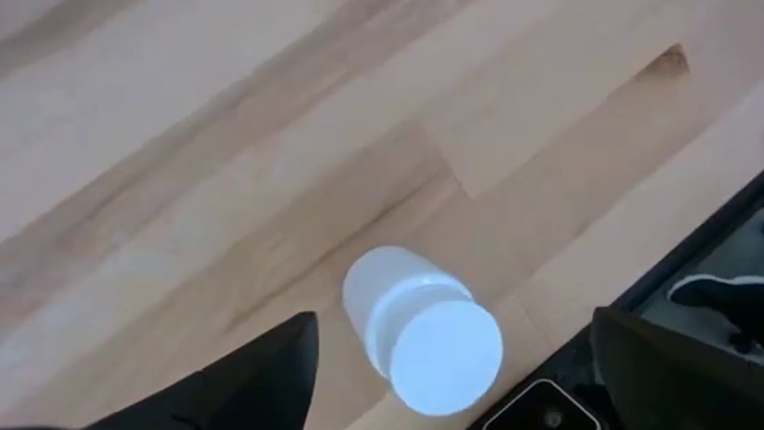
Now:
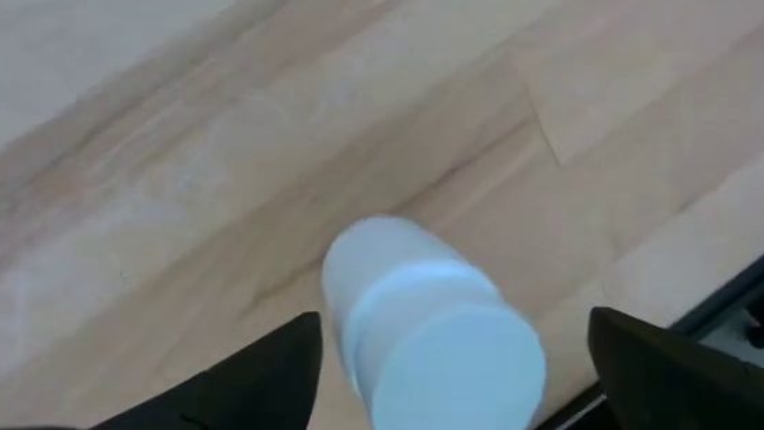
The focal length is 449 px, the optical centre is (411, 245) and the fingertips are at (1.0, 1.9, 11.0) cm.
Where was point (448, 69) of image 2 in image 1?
[371, 137]
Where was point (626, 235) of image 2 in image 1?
[536, 254]
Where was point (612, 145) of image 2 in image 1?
[514, 184]
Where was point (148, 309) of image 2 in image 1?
[148, 333]
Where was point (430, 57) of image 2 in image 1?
[356, 129]
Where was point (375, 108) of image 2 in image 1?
[315, 169]
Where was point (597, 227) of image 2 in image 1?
[509, 249]
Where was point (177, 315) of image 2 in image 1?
[171, 336]
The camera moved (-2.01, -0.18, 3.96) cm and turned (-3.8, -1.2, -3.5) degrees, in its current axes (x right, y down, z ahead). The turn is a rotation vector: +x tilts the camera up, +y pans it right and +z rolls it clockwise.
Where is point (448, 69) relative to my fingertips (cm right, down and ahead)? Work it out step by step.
Same point in image 1: (371, 137)
Lens distortion: small
Without the rotation = (371, 137) rotated by (3.8, 1.2, 3.5) degrees = (388, 103)
Shift in x = 388 - 448 = -60 px
Pixels from centre = 388 - 411 = -23 px
Depth = (focal length · move right - pixels from centre · move ahead) / shift = (449 · (-2.01) - (-23) · 3.96) / (-60) = (-902.49 - (-91.08)) / (-60) = -811.41 / (-60) = 13.5 cm
Right of the camera = (x - centre x) · depth / focal length = (448 - 411) · 13.5 / 449 = 1.1 cm
Down from the camera = (y - centre y) · depth / focal length = (69 - 245) · 13.5 / 449 = -5.3 cm
From the fingertips = (right, down, depth) - fingertips = (1.1, -5.3, 13.5) - (1.0, 1.9, 11.0) = (0.1, -7.2, 2.5) cm
Between the fingers? no
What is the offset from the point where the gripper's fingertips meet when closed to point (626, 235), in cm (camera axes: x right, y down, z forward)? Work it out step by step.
Same point in image 1: (536, 254)
Lens distortion: small
Without the rotation = (536, 254) rotated by (3.8, 1.2, 3.5) degrees = (546, 232)
Shift in x = 546 - 626 = -80 px
Pixels from centre = 546 - 411 = 135 px
Depth = (focal length · move right - pixels from centre · move ahead) / shift = (449 · (-2.01) - 135 · 3.96) / (-80) = (-902.49 - 534.6) / (-80) = -1437.09 / (-80) = 18.0 cm
Right of the camera = (x - centre x) · depth / focal length = (626 - 411) · 18.0 / 449 = 8.6 cm
Down from the camera = (y - centre y) · depth / focal length = (235 - 245) · 18.0 / 449 = -0.4 cm
From the fingertips = (right, down, depth) - fingertips = (8.6, -0.4, 18.0) - (1.0, 1.9, 11.0) = (7.6, -2.3, 7.0) cm
Between the fingers? no
